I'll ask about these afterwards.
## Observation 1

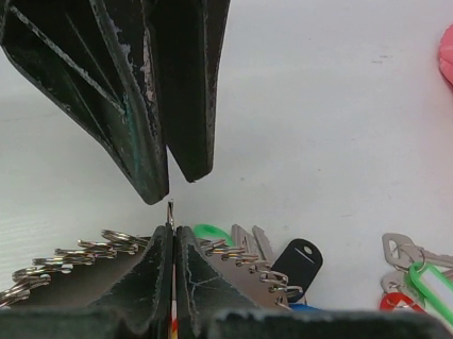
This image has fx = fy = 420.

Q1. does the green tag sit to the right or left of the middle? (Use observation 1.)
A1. right

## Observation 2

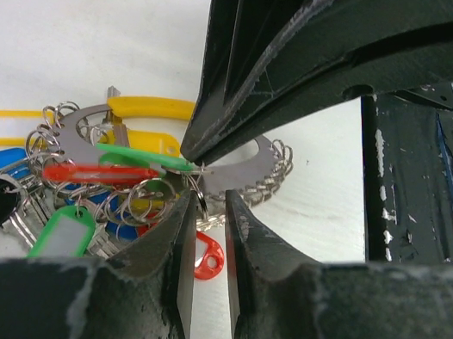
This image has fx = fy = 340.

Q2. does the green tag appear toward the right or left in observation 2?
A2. left

